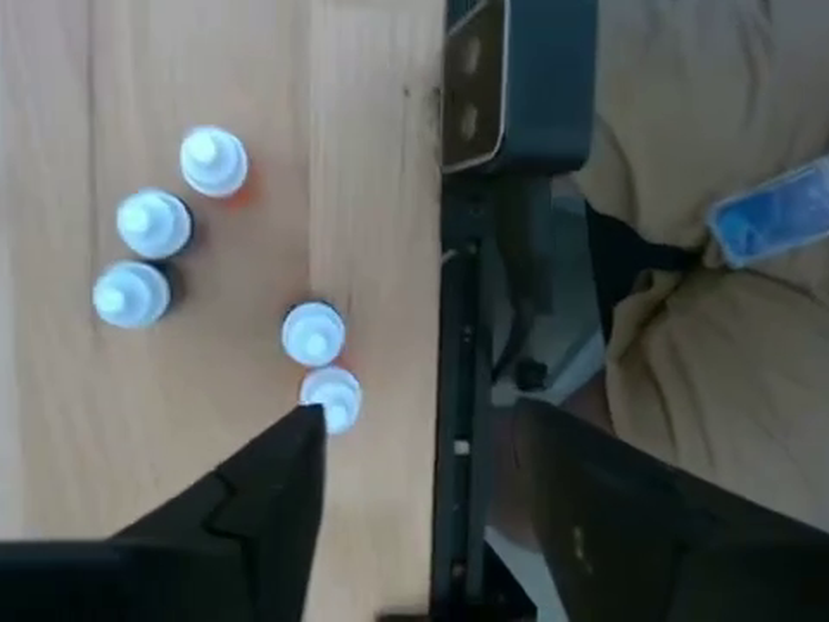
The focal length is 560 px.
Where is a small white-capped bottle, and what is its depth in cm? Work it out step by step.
Location: (130, 294)
Edges: (94, 294), (170, 294)
Size in the image = 170 - 94 = 76 px
True size ≈ 2.0 cm
Distance from the camera = focal length · true size / size in the image = 560 · 2.0 / 76 = 14.7 cm
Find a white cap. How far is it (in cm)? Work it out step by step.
Location: (211, 154)
Edges: (181, 145), (246, 178)
Size in the image = √((246 - 181)² + (178 - 145)²) = 73 px
True size ≈ 1.8 cm
Distance from the camera = focal length · true size / size in the image = 560 · 1.8 / 73 = 13.8 cm
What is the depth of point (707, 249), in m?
0.485
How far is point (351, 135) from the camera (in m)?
0.183
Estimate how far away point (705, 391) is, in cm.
46.2
